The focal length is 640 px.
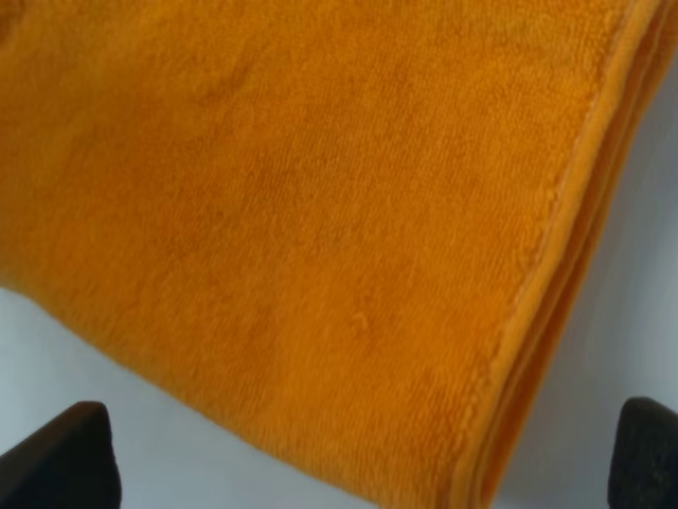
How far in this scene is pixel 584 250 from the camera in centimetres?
17.5

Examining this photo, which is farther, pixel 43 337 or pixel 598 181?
pixel 43 337

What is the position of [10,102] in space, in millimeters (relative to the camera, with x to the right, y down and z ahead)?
(-121, -56, 237)

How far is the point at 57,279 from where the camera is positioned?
0.220 metres

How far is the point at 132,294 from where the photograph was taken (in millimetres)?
209

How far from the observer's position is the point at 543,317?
6.63 inches

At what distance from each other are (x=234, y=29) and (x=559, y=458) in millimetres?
168

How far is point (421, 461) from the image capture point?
6.55 inches

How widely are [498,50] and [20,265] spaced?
17.4cm

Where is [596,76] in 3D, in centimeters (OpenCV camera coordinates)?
(6.5, -4.6, 16.6)

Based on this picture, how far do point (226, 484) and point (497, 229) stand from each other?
0.131 m

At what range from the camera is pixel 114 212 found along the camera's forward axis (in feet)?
0.725

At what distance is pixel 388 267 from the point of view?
18.4 cm

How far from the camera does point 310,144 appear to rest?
0.202 metres

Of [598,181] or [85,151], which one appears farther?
[85,151]

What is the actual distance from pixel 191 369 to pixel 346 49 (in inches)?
4.33

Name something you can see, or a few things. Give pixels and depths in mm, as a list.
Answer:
- towel (318, 212): 197 mm

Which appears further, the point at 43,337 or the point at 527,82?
the point at 43,337
